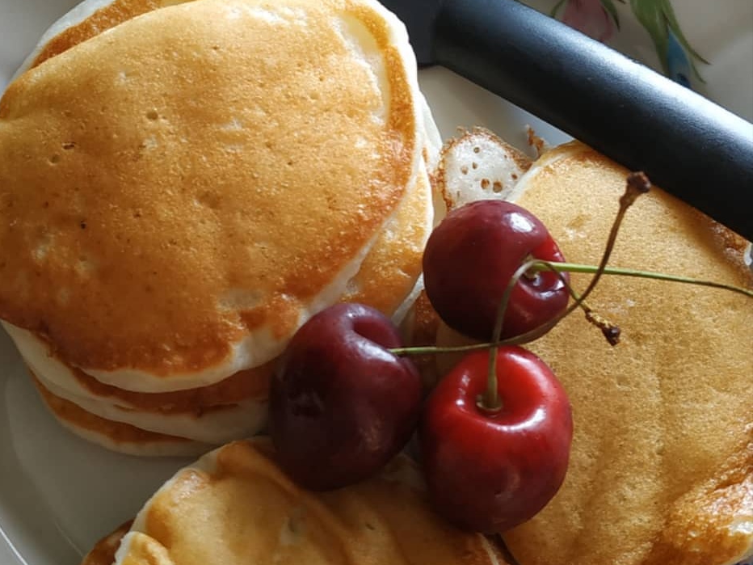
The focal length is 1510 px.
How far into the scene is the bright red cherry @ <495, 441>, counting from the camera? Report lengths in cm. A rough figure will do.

About 23 centimeters.

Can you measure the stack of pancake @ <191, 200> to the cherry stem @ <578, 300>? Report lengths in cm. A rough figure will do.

About 6 centimeters, straight-line.

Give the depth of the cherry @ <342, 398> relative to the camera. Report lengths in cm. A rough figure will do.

23 centimeters, roughly.

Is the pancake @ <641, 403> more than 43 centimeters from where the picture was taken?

No.

